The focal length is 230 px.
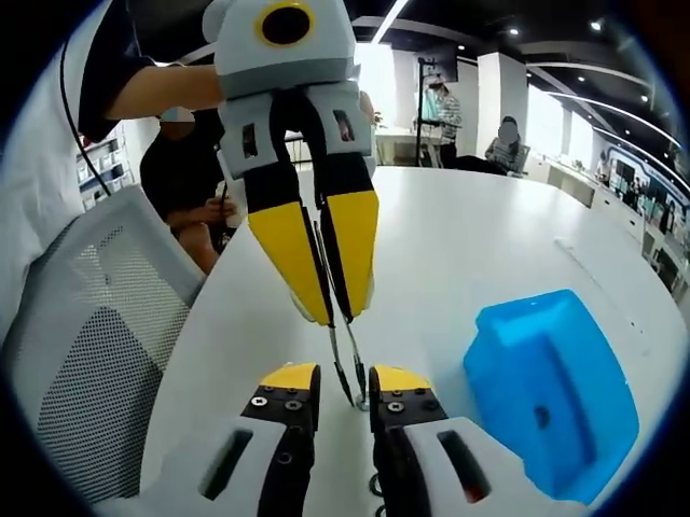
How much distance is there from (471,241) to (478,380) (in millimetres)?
222

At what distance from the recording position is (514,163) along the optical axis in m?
1.596

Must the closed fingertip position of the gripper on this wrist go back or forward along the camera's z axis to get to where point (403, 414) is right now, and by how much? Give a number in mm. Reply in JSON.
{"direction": "back", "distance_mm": 59}

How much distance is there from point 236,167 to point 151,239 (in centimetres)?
20.3

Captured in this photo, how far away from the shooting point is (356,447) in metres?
0.108

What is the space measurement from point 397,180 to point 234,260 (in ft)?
1.391

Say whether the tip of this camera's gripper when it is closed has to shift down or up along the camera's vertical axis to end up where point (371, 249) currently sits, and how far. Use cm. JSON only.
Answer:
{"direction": "up", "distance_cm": 6.7}

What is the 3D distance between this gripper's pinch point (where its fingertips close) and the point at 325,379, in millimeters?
38

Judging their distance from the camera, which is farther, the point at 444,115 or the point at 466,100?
the point at 466,100

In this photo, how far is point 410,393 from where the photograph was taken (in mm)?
80

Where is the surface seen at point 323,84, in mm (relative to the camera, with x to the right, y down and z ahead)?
(-13, -104, 101)

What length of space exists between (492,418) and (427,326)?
99 mm

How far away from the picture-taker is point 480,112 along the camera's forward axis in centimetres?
287.1

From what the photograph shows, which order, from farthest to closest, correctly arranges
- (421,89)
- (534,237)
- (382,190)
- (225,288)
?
1. (421,89)
2. (382,190)
3. (534,237)
4. (225,288)

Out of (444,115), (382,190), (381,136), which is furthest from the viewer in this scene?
(381,136)

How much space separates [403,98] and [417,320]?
13.144 feet

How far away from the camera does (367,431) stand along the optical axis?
11.7 centimetres

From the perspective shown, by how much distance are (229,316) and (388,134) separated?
7.671 feet

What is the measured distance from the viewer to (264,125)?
0.091 metres

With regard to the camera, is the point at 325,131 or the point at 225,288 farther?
the point at 225,288

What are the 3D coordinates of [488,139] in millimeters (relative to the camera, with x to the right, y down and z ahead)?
(2430, -2147, 2918)

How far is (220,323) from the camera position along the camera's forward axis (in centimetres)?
19.0

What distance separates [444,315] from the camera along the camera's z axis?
19.3 centimetres

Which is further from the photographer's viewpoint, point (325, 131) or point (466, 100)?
point (466, 100)

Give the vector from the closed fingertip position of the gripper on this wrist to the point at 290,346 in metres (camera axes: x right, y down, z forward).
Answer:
(-0.050, 0.005, 0.048)

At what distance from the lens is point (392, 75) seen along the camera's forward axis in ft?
9.019

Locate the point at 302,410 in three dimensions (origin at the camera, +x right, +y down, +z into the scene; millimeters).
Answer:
(-16, 52, 68)
